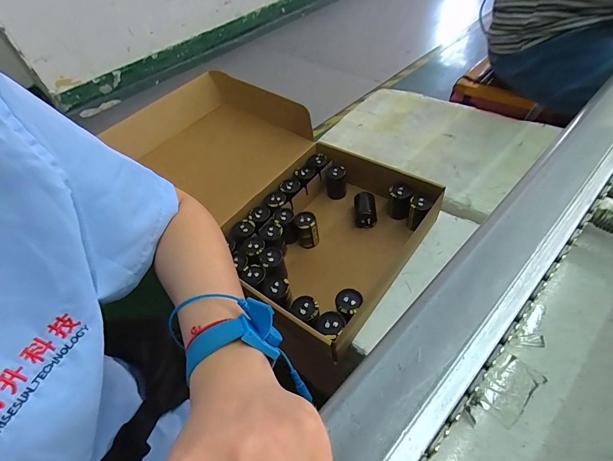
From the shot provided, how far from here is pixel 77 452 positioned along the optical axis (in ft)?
0.588

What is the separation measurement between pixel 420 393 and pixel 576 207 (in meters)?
0.180

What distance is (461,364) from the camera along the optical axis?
0.183m

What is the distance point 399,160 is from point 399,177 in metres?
0.127

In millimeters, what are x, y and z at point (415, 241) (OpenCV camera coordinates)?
(150, 14, 461)

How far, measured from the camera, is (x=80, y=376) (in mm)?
183

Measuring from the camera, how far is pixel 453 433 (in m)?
0.254

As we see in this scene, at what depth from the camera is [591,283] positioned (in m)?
0.316

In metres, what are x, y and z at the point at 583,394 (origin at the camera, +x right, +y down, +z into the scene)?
(0.216, 0.127, 0.263)

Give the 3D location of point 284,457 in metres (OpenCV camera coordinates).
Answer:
(-0.009, 0.089, 0.132)

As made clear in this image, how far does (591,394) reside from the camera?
0.859 ft

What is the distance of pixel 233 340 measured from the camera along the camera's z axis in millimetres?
205

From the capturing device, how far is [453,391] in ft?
0.577

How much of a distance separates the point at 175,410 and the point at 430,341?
0.299 metres

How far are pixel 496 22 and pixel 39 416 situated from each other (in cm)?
114.8

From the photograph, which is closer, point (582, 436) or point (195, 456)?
point (195, 456)

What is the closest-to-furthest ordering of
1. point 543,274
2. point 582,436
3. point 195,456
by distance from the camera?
point 195,456
point 543,274
point 582,436

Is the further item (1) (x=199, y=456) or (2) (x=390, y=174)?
(2) (x=390, y=174)

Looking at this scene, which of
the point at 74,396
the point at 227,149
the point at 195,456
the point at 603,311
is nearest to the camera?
the point at 195,456

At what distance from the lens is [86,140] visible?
0.229 m

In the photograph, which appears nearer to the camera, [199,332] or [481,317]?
[481,317]

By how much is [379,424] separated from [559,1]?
1.013 meters

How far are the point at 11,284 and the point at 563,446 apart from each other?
1.180 feet
